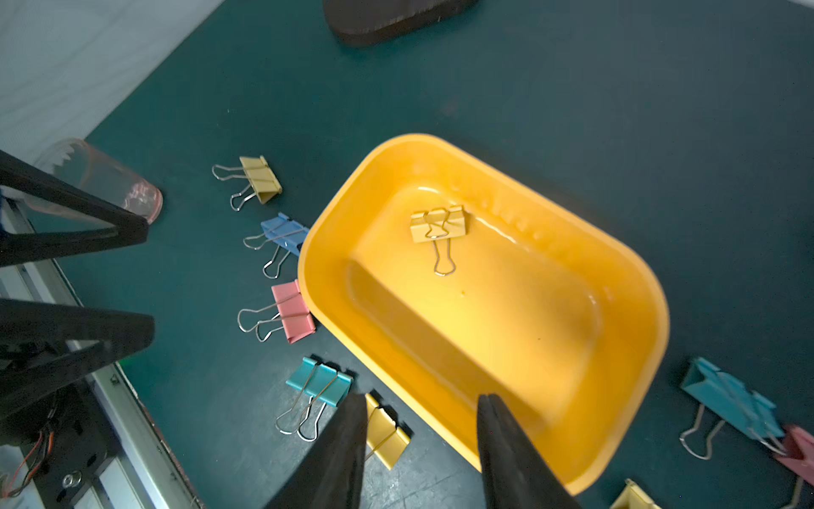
If the robot picked up the yellow binder clip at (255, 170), it would carry it to the yellow box at (544, 325) by moving it to the right in the frame.
the on-screen vertical direction for getting the yellow box at (544, 325) to the yellow binder clip is up
